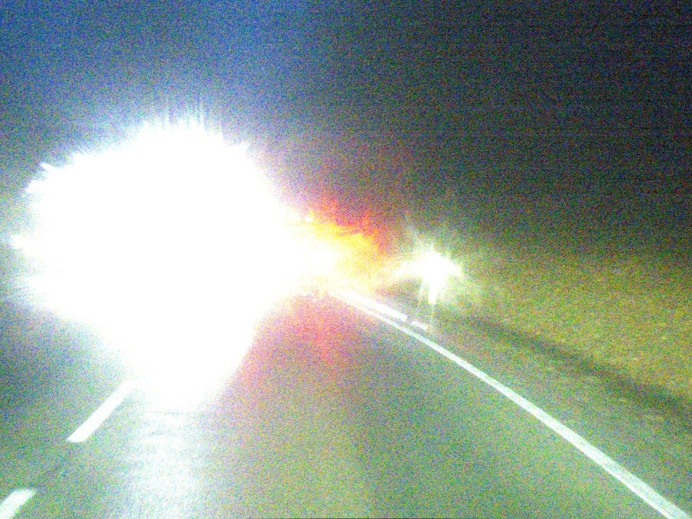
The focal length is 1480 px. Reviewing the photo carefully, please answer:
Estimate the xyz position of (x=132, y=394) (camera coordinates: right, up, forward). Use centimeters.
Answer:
(-197, -124, 1372)

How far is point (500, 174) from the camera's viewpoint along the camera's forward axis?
4279 centimetres

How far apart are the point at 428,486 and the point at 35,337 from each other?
12057 millimetres

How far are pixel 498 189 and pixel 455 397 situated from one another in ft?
95.5

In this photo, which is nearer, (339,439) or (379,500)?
(379,500)

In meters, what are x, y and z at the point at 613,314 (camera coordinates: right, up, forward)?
(3.56, -0.73, 19.73)

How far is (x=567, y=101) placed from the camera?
35774 millimetres

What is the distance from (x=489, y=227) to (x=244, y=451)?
29.5 meters

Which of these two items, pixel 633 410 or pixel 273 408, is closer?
pixel 633 410

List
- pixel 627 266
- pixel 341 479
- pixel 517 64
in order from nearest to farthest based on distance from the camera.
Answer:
pixel 341 479 → pixel 627 266 → pixel 517 64

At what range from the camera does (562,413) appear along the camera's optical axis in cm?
1220

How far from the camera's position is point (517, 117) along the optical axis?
39.3m

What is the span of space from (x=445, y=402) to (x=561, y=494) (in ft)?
15.1

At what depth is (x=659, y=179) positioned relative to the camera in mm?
26867

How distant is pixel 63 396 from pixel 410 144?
4704cm

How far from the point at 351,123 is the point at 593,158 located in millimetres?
42789

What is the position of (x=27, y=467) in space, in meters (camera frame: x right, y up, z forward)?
(-2.02, -1.31, 9.44)

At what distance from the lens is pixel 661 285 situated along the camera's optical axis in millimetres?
20178

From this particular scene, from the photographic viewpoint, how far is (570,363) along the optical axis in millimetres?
15883

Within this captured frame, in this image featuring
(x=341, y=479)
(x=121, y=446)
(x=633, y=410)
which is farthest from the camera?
(x=633, y=410)

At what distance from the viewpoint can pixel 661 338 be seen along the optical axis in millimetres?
16713

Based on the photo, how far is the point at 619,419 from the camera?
11412 mm

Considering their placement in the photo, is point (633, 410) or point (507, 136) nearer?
point (633, 410)
